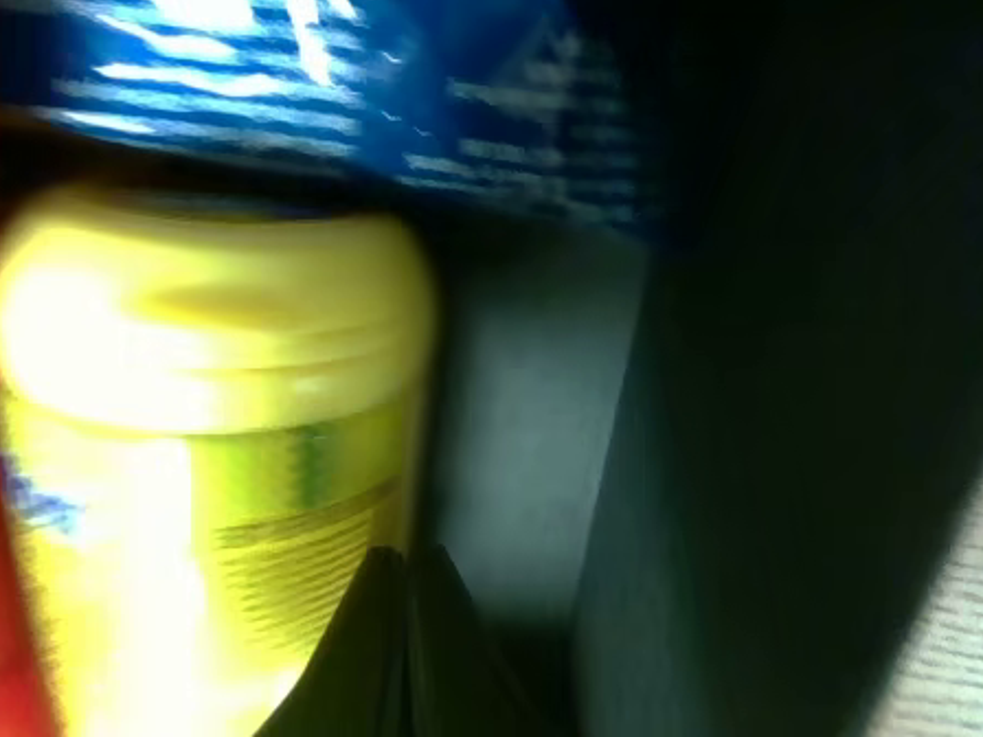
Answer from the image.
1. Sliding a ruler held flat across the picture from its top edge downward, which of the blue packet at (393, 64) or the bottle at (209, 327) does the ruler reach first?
the blue packet
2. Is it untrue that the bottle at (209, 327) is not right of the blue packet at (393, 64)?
no
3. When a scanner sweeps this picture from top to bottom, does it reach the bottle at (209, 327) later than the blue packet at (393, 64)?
yes
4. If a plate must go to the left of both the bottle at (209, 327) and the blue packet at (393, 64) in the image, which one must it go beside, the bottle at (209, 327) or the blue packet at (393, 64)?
the bottle
